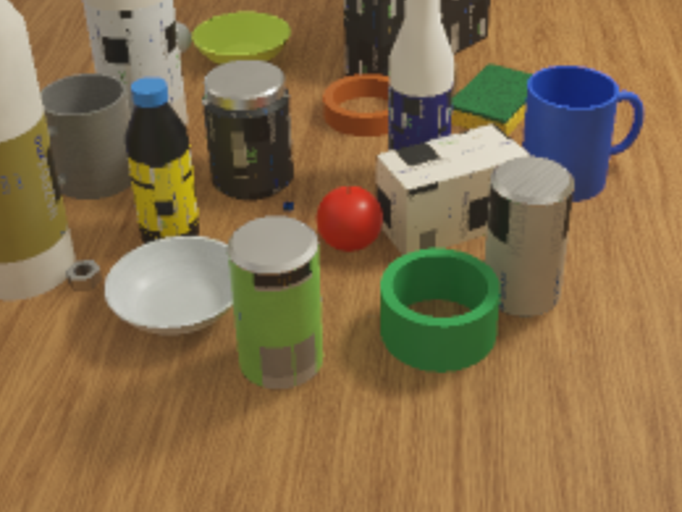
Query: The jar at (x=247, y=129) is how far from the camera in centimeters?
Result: around 92.7 centimeters
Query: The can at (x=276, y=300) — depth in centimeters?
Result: around 72.6 centimeters
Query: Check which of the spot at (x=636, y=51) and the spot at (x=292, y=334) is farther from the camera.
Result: the spot at (x=636, y=51)
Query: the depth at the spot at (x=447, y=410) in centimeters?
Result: around 76.5 centimeters
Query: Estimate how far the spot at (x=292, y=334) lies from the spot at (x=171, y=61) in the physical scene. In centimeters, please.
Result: around 40.7 centimeters
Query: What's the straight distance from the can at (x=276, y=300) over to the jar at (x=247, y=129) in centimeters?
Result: around 25.3 centimeters
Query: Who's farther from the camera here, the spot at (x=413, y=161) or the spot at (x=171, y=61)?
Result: the spot at (x=171, y=61)
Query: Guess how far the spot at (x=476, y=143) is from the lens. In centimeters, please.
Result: around 91.4 centimeters
